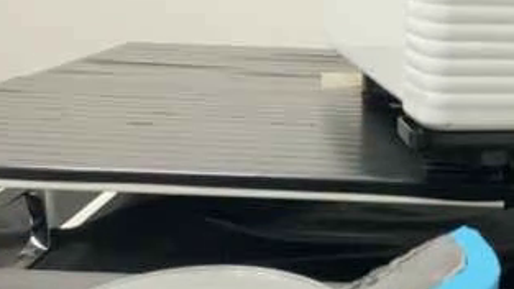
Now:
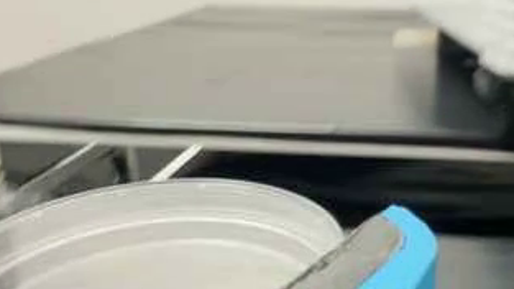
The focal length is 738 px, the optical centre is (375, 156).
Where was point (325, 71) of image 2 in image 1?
[251, 114]
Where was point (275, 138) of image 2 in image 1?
[199, 184]
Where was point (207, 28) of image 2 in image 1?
[129, 68]
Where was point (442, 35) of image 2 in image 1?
[366, 78]
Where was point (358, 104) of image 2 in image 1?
[284, 148]
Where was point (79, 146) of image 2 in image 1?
out of view
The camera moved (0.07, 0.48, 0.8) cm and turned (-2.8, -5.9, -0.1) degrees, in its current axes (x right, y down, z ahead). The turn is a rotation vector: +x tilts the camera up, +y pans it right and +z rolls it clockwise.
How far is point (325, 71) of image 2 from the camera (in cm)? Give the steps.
Match in image 1: (251, 114)
Lens distortion: small
Without the rotation = (251, 114) rotated by (2.8, 5.9, 0.1) degrees = (328, 78)
Disparity in y = 78 - 71 = 7 px, too small to triangulate
Estimated depth ≈ 53.8 cm
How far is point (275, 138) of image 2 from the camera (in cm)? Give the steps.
Match in image 1: (199, 184)
Lens distortion: small
Without the rotation = (199, 184) rotated by (2.8, 5.9, 0.1) degrees = (278, 147)
Disparity in y = 147 - 138 = 9 px, too small to triangulate
Estimated depth ≈ 39.1 cm
